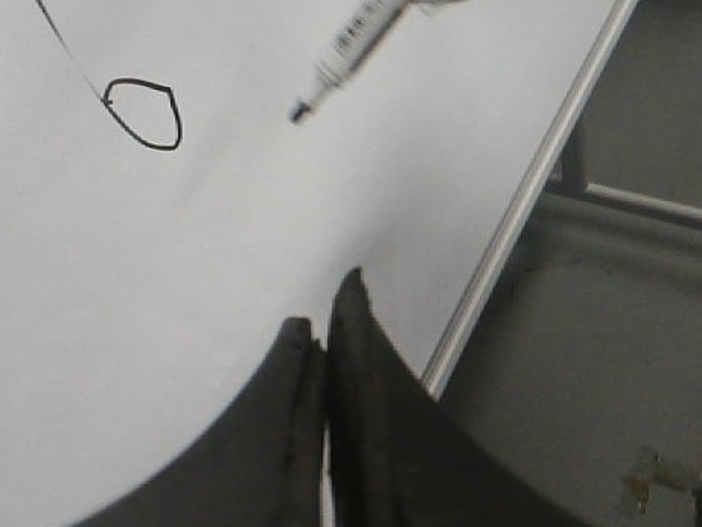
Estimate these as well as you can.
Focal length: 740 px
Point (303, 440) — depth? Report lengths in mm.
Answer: About 89 millimeters.
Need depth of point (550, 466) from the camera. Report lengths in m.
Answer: About 1.125 meters.
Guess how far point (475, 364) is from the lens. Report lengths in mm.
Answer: About 1247 millimeters.
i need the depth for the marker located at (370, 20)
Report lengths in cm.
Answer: About 24.7 centimeters.
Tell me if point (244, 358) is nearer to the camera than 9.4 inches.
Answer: No.
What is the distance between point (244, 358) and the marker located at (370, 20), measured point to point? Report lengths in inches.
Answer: About 7.6 inches.
